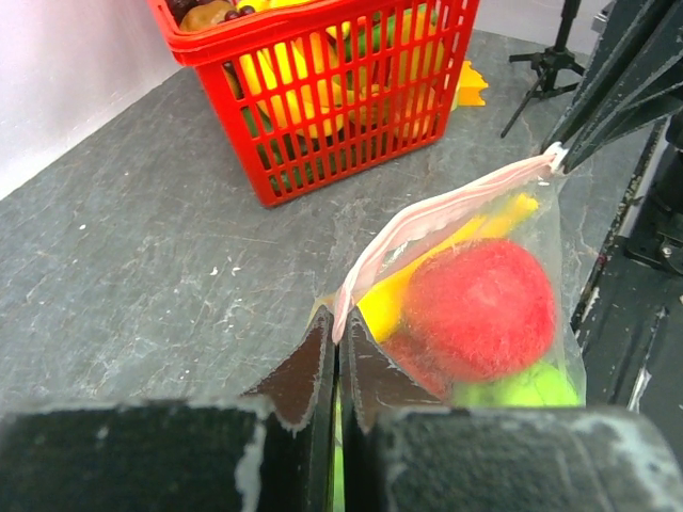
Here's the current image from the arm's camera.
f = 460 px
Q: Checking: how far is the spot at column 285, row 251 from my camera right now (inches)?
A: It's roughly 20.7 in from the lens.
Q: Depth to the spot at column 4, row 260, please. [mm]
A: 560 mm or so.
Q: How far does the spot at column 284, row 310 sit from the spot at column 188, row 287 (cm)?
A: They're about 11.6 cm apart.
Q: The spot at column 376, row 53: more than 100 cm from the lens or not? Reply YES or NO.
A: NO
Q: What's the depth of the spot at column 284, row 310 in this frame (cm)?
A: Roughly 47.9 cm from the viewpoint.
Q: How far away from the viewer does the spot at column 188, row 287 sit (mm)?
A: The depth is 509 mm.
